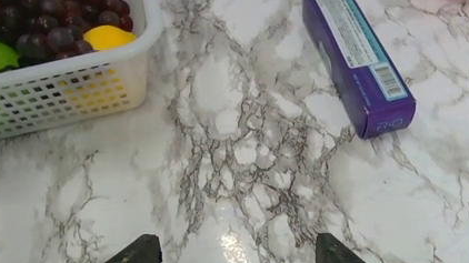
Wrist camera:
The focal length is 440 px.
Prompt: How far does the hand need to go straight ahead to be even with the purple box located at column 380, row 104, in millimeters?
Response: Looks like 229 mm.

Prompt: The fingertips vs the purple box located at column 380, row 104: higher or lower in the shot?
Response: The fingertips are lower in the shot.

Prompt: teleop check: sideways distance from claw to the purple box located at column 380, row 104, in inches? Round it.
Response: That's 5 in right.

